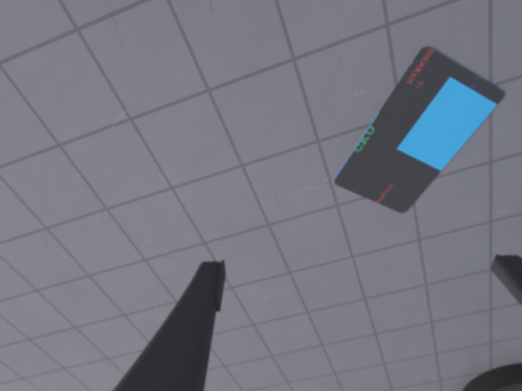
**Question:** Along the approach direction, how far must the gripper still advance to reach the surface at column 469, row 255?
Options: 9.6 cm | 16.7 cm
**Answer:** 9.6 cm

**Question:** quick one: wrist camera frame, up or down for the fingers to point at the card
Options: up | down
**Answer:** up

**Question:** How far in front of the end effector tip, along its axis, is the surface at column 328, row 56?
Options: 14.1 cm | 9.1 cm
**Answer:** 9.1 cm

**Question:** Straight-line distance, gripper fingertips to the surface at column 367, row 171?
Options: 16.5 cm | 9.8 cm
**Answer:** 9.8 cm

**Question:** For alignment with the surface at column 328, row 56, how should the TCP move across and up or down in its own frame?
Options: left 0.0 cm, then down 5.4 cm | left 0.0 cm, then up 5.4 cm
**Answer:** left 0.0 cm, then up 5.4 cm

**Question:** The card: left or right of the hand?
Options: right | left
**Answer:** right

**Question:** Must the end effector translate rightward to align with the surface at column 469, row 255?
Options: No | Yes
**Answer:** Yes

